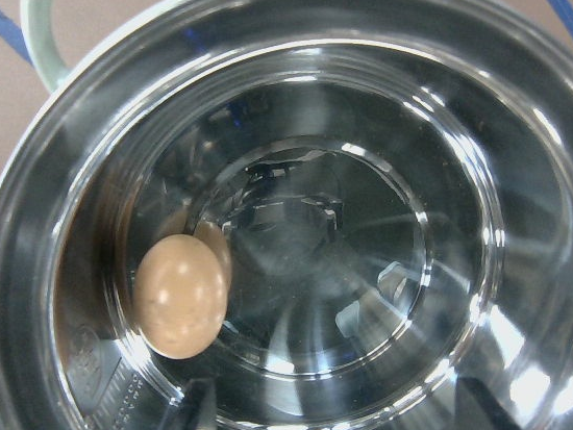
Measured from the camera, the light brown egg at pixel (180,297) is 22.8 centimetres away.
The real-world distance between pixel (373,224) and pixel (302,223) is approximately 4.0 centimetres.
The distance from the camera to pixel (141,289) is 23.0 centimetres.
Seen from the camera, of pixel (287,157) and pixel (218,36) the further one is pixel (287,157).
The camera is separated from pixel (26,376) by 16.1 centimetres.
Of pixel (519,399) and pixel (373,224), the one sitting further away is pixel (373,224).
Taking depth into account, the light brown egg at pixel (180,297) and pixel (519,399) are 16.4 centimetres apart.
